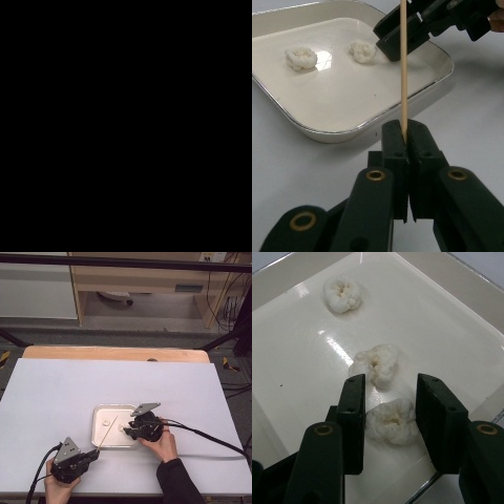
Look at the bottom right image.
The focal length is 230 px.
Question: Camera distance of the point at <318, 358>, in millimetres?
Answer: About 127 mm

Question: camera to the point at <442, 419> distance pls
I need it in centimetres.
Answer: About 7.0 cm

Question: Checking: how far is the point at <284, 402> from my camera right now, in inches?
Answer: About 4.6 in

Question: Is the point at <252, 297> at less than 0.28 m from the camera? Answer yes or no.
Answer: Yes

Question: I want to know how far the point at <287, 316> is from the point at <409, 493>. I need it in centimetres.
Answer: About 12.0 cm

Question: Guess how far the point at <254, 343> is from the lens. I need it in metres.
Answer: About 0.133 m

